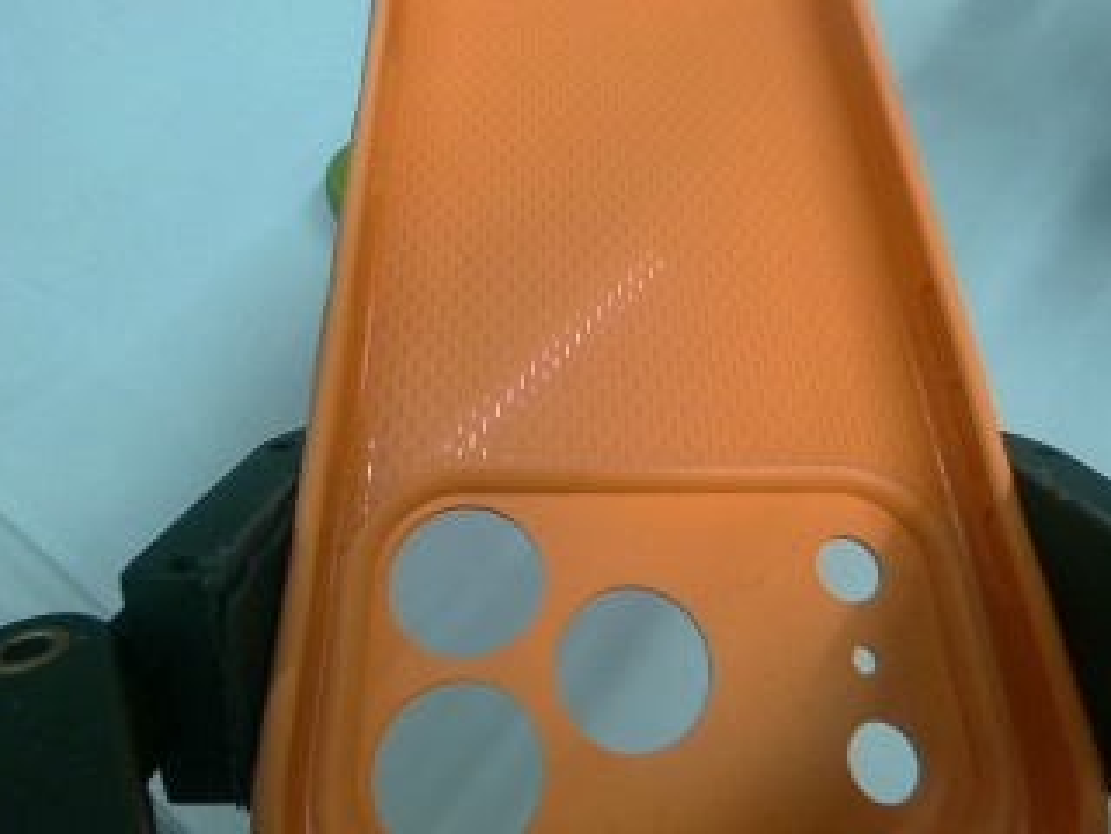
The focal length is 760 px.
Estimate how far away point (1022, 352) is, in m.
0.230
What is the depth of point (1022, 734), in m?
0.076
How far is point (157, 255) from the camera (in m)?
0.227
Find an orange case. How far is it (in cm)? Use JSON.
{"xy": [647, 359], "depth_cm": 9.5}
